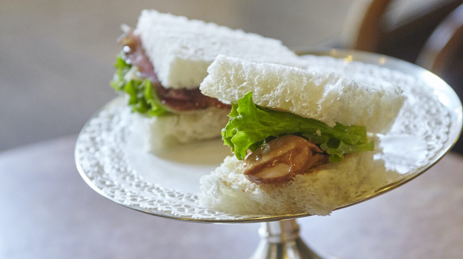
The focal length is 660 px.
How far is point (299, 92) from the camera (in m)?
0.259
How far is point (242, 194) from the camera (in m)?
0.259
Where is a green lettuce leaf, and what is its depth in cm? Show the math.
Location: (284, 124)
Opposite edges: (228, 122), (373, 142)
Apparent size = √((373 − 228)² + (142 − 122)²) = 146 px
Real size ≈ 5.8 cm
Distance from the camera = focal length × real size ÷ apparent size = 660 × 5.8 ÷ 146 = 26.2 cm
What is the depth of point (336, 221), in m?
0.370
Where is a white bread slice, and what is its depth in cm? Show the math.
Location: (303, 92)
Opposite edges: (209, 74), (398, 112)
Apparent size = √((398 − 209)² + (112 − 74)²) = 193 px
Real size ≈ 7.6 cm
Distance from the camera = focal length × real size ÷ apparent size = 660 × 7.6 ÷ 193 = 26.0 cm
